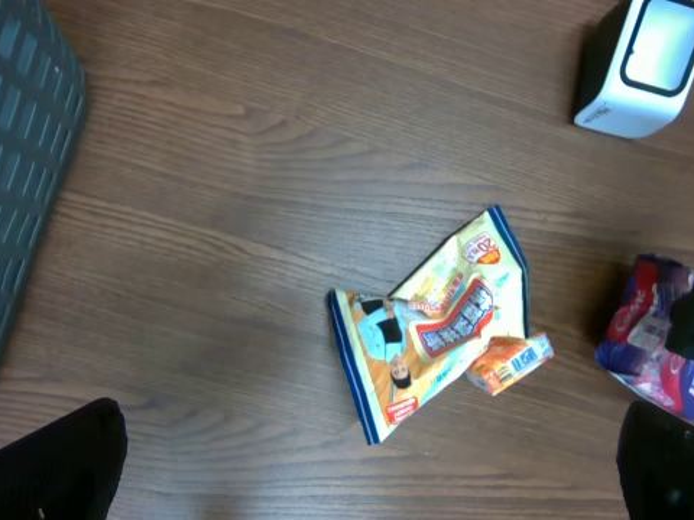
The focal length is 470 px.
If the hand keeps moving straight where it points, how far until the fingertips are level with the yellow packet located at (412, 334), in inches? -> About 10.9 inches.
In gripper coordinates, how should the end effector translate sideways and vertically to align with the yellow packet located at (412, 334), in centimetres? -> Go 4.2 centimetres to the right and 17.1 centimetres down.
